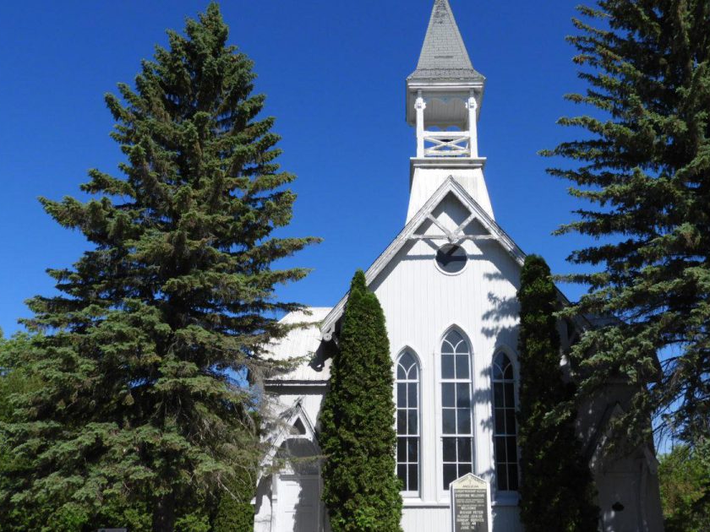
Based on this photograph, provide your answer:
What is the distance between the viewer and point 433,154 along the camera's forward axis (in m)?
23.2

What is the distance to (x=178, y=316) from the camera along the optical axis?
50.0 ft

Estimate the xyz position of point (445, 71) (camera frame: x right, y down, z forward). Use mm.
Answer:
(3088, -6666, 23505)

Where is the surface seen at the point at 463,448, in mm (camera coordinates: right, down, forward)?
(2761, 4647, 17403)

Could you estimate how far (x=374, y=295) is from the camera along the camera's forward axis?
18.1 metres

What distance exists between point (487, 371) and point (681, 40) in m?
9.09

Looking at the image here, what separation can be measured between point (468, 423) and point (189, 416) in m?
7.07

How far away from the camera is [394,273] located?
18.9 metres

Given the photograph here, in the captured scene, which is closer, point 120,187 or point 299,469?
point 120,187

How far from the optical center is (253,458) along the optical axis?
48.2 ft

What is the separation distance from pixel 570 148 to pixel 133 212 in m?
10.0

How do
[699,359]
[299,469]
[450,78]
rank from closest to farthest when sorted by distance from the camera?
[699,359]
[299,469]
[450,78]

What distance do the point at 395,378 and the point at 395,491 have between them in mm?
2917

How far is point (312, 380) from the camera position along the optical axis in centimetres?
2083

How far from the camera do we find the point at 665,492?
35.2 m

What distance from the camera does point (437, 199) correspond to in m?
18.9

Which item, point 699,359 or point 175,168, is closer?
point 699,359

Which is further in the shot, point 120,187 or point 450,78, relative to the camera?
point 450,78

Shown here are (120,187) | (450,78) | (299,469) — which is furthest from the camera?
(450,78)

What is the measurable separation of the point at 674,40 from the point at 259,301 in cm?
1100

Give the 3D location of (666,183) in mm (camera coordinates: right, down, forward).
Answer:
(6381, -1689, 13785)

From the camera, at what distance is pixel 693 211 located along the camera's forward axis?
44.9 feet

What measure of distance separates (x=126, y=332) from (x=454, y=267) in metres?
8.84
